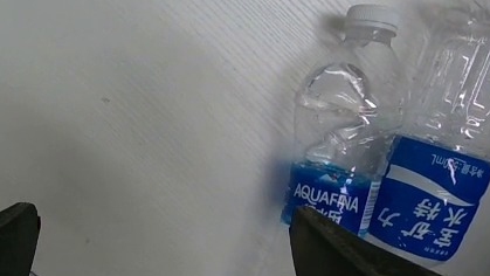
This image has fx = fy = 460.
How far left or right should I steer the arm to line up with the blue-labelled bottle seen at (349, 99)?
right 123 mm
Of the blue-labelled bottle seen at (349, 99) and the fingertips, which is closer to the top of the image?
the blue-labelled bottle seen at (349, 99)
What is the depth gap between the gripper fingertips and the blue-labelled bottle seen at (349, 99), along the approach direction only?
around 155 mm
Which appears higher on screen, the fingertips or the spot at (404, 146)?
the spot at (404, 146)
